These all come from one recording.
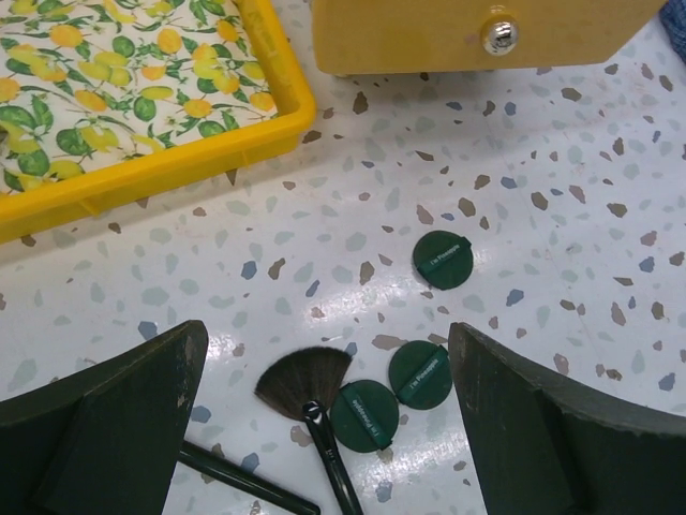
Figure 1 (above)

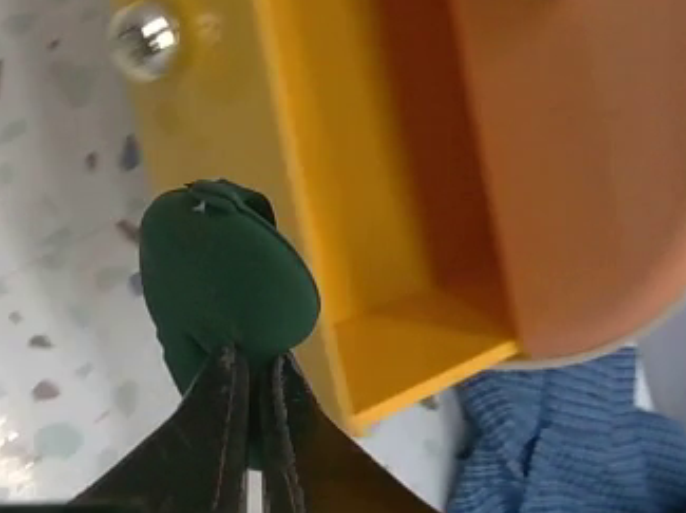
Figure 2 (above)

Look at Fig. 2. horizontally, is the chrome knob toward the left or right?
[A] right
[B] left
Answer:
[B] left
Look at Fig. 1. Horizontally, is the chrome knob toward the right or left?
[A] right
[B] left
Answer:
[A] right
